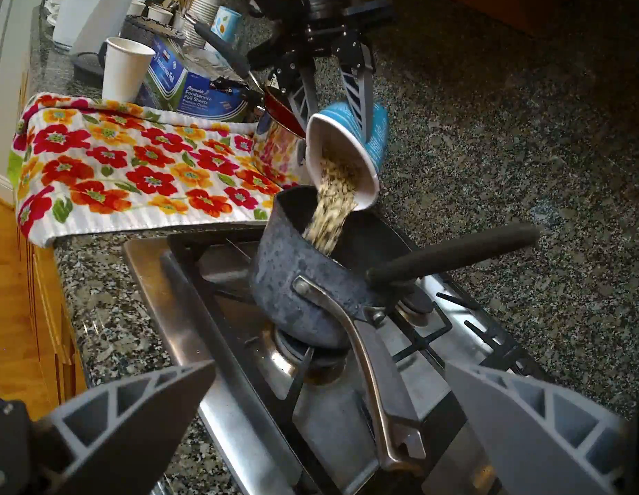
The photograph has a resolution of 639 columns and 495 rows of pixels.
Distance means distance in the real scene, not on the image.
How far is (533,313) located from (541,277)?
0.068 meters

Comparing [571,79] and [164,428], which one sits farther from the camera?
[571,79]

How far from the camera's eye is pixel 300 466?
0.214 metres

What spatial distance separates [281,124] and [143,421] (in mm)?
563

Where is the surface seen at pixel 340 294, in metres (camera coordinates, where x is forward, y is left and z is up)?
(0.262, -0.016, -0.037)

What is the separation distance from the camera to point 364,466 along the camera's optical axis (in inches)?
10.13

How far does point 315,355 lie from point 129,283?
0.617 ft

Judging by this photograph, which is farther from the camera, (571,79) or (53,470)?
(571,79)

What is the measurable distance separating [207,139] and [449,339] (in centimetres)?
53.9

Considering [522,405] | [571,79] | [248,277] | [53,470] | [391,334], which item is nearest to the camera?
[53,470]

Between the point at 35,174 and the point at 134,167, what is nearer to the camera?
the point at 35,174

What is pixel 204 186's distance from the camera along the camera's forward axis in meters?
0.502

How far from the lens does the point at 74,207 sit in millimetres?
339

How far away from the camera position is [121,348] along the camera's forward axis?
0.255 meters

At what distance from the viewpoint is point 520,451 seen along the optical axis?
6.7 centimetres

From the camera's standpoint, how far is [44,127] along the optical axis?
0.412 meters

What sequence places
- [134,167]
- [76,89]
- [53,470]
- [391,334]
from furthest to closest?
[76,89]
[134,167]
[391,334]
[53,470]

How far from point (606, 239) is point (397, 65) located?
1.796 feet

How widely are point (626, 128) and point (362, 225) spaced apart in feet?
1.551

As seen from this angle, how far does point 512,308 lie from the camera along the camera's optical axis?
59.2cm

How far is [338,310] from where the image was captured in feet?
0.798

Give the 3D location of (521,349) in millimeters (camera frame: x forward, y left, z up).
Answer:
(521, -339, -168)

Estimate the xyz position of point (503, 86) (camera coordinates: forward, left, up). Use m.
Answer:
(0.584, -0.336, 0.301)
